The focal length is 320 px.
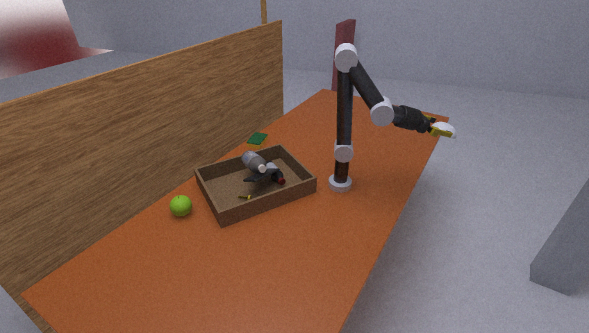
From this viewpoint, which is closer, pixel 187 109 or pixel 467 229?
pixel 187 109

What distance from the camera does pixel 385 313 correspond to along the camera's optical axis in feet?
5.007

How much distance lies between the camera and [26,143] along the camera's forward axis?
1.107 metres

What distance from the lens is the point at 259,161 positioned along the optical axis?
48.51 inches

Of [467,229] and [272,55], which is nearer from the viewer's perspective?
[467,229]

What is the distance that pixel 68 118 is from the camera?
119.5 cm

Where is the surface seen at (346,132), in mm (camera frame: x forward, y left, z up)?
(1147, -189, 121)

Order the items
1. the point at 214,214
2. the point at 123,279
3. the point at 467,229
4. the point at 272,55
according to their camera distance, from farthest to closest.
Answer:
the point at 272,55 → the point at 467,229 → the point at 214,214 → the point at 123,279

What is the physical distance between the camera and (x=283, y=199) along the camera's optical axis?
121.2 cm

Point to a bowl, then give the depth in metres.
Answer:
(446, 127), 1.097 metres

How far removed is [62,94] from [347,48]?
1022mm

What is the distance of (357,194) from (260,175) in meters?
0.393

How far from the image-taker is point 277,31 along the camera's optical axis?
2120 mm

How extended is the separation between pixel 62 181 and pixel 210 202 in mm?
605

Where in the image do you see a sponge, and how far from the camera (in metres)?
(257, 140), 1.564 metres

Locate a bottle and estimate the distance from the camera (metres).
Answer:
(276,175), 1.302 metres

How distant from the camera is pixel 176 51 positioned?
4.949ft

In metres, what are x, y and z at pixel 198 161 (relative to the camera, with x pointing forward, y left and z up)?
(1.862, 0.561, 0.030)

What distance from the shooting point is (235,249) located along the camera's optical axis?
105.0cm

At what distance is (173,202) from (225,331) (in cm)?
49.7
